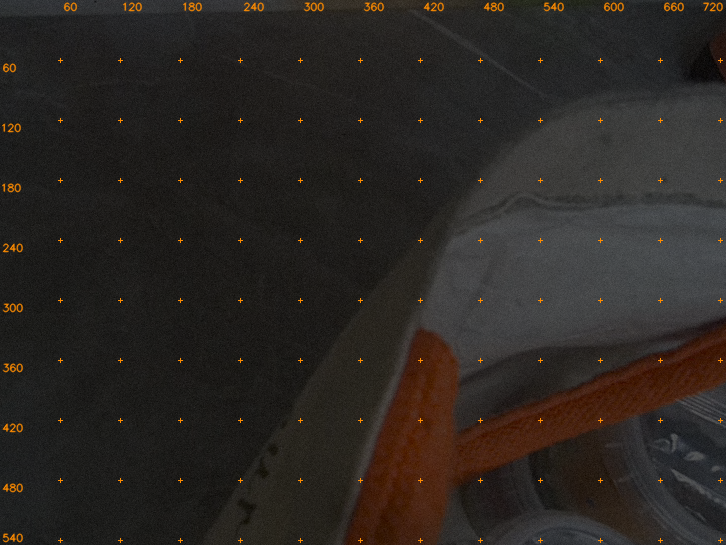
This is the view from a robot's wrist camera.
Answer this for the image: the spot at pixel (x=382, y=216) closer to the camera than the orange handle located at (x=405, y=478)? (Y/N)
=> N
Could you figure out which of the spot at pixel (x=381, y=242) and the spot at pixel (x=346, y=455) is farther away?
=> the spot at pixel (x=381, y=242)
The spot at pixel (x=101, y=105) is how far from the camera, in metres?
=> 0.366m
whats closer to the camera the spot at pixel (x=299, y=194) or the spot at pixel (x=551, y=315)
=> the spot at pixel (x=551, y=315)
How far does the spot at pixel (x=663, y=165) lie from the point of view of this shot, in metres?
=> 0.144m
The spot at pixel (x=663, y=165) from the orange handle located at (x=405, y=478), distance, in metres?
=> 0.091m
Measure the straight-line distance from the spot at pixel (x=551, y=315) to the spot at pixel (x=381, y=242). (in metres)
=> 0.218m
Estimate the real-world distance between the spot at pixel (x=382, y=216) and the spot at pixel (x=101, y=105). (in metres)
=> 0.170m
